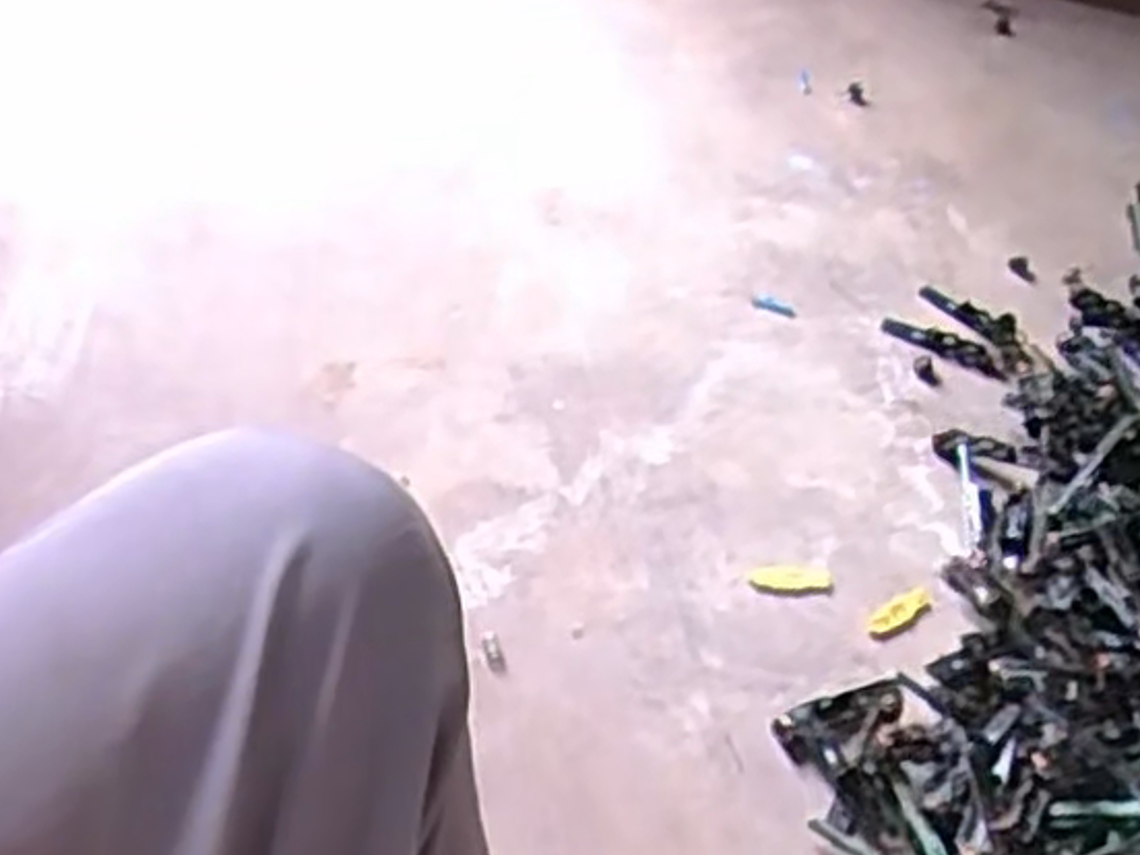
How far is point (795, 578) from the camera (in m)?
0.984
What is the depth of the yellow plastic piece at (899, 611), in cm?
97.2
